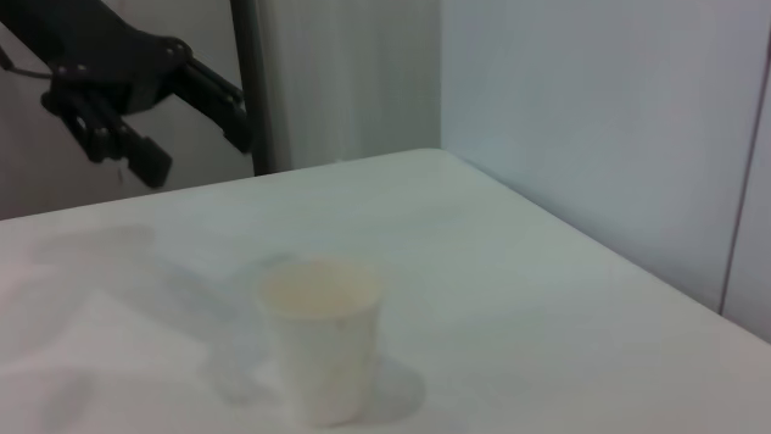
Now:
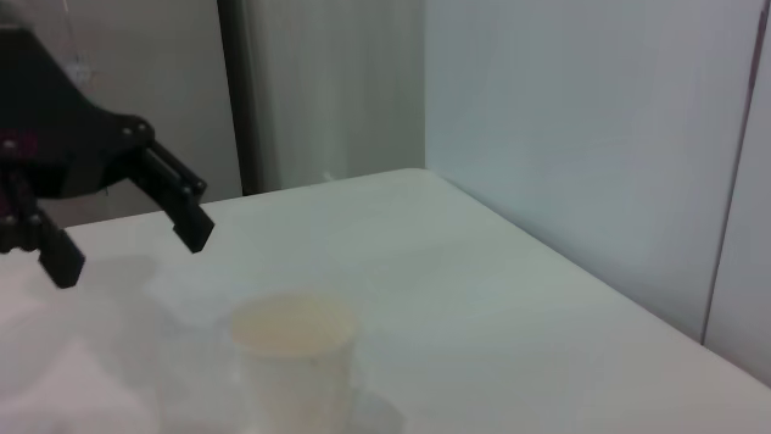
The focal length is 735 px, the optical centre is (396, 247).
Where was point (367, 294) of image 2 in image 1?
[385, 267]
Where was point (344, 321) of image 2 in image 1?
[369, 285]
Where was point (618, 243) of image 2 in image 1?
[634, 216]
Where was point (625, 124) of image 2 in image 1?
[643, 97]
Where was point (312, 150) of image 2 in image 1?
[322, 135]
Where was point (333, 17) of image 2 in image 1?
[343, 0]
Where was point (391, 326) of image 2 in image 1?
[411, 297]
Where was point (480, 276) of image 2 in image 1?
[497, 249]
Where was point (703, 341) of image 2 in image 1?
[721, 310]
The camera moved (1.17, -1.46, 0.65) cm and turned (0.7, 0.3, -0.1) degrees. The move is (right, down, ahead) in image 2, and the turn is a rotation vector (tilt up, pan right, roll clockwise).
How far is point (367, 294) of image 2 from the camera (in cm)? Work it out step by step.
Same point in image 1: (385, 267)
Lens distortion: small
Corrected for the turn = (385, 267) rotated by (-0.7, -0.3, 0.1) degrees = (381, 276)
Parallax in y = 276 - 294 = -18 px
Pixels from centre = 276 - 247 = 29 px
Depth = (focal length · move down - pixels from centre · move ahead) / parallax = (735 · (-1.46) - 29 · 0.65) / (-18) = (-1073.1 - 18.85) / (-18) = -1091.95 / (-18) = 60.7 cm
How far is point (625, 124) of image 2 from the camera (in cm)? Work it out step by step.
Same point in image 1: (643, 97)
Lens distortion: small
Corrected for the turn = (643, 97) rotated by (-0.7, -0.3, 0.1) degrees = (638, 107)
Parallax in y = 107 - 124 = -17 px
Pixels from centre = 107 - 247 = -140 px
Depth = (focal length · move down - pixels from centre · move ahead) / parallax = (735 · (-1.46) - (-140) · 0.65) / (-17) = (-1073.1 - (-91)) / (-17) = -982.1 / (-17) = 57.8 cm
